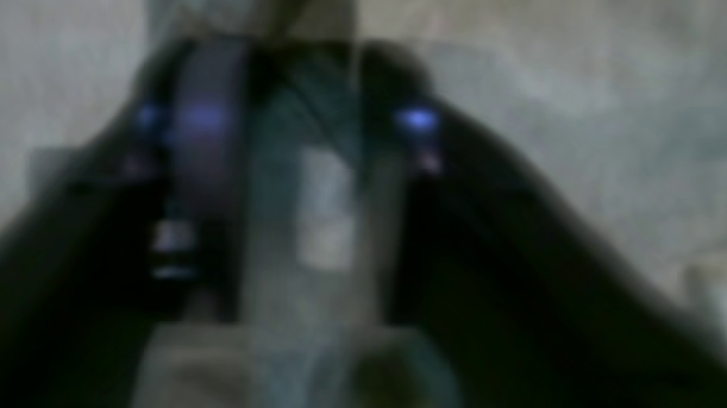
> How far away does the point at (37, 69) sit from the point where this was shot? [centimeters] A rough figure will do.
Approximately 11 cm
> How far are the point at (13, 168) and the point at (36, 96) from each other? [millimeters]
Approximately 15 mm
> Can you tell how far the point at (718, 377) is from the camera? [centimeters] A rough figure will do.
Approximately 6 cm
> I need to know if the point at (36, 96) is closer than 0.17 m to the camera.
Yes
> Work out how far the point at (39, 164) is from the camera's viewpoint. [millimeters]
Approximately 118 mm
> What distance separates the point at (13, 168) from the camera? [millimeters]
Approximately 118 mm
